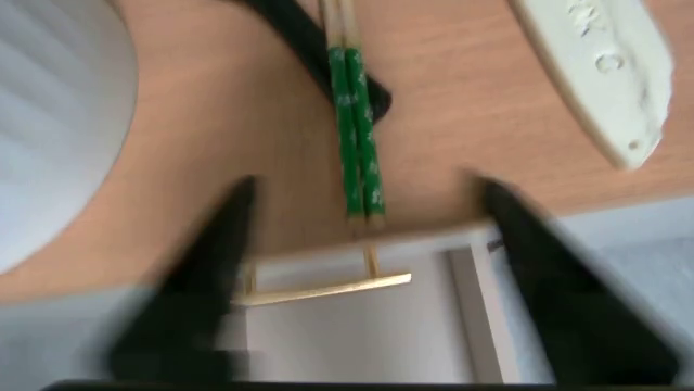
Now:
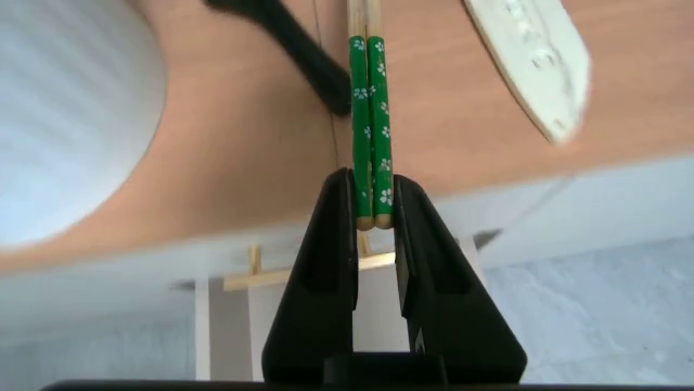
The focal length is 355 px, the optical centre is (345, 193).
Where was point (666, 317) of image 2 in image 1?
[687, 326]
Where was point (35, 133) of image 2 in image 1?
out of view
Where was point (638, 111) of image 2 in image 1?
out of view
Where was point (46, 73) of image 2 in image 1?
out of view
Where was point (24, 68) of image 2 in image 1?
out of view
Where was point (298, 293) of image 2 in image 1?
on the gripper
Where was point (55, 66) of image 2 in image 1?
out of view
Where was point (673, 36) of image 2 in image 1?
out of view
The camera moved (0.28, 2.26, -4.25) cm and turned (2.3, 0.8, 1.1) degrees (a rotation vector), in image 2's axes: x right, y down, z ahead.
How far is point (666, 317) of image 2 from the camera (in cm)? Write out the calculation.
In image 1: (687, 326)
Lens distortion: small
With the camera's turn undone = (687, 326) rotated by (-2.3, -0.8, -1.1) degrees = (685, 334)
Shift in x = 685 - 666 = 19 px
Pixels from centre = 685 - 345 = 340 px
Depth = (focal length * move right - pixels from centre * move ahead) / shift = (355 * 0.28 - 340 * (-4.25)) / 19 = (99.4 - (-1445)) / 19 = 1544.4 / 19 = 81.3 cm
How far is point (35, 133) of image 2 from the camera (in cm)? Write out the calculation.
In image 1: out of view, so can't triangulate
Depth by eye: about 14.5 cm
